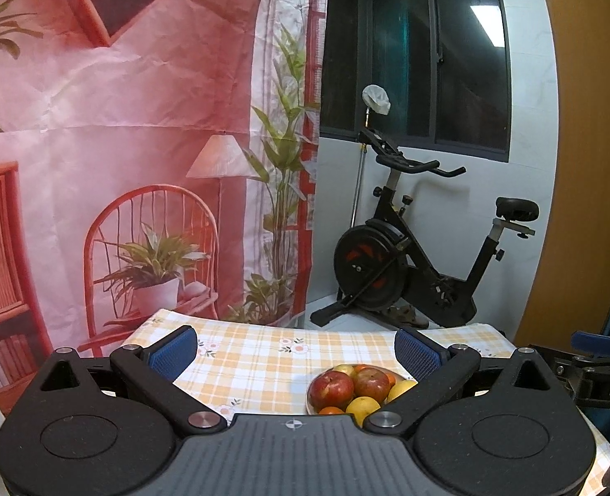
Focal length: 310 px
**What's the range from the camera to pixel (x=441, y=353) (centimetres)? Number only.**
10.0

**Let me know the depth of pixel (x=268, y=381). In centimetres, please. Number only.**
51.8

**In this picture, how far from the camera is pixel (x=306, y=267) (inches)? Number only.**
51.0

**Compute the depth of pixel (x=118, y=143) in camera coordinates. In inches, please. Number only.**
21.8

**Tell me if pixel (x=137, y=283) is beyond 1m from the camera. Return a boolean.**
False

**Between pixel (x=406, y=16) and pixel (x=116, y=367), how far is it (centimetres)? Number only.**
233.7

